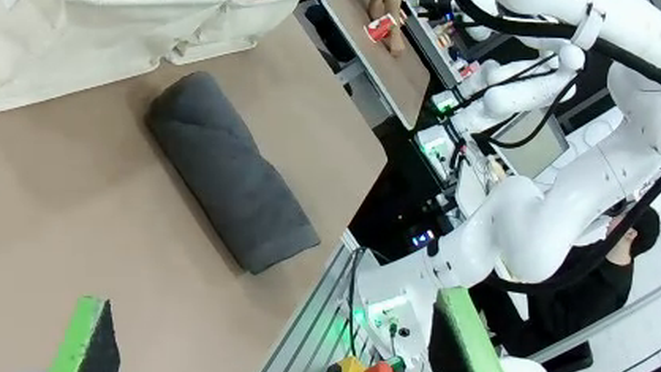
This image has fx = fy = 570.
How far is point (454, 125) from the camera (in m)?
2.06
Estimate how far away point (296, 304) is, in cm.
62.9
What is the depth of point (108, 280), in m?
0.44
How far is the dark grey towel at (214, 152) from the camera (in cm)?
56.4
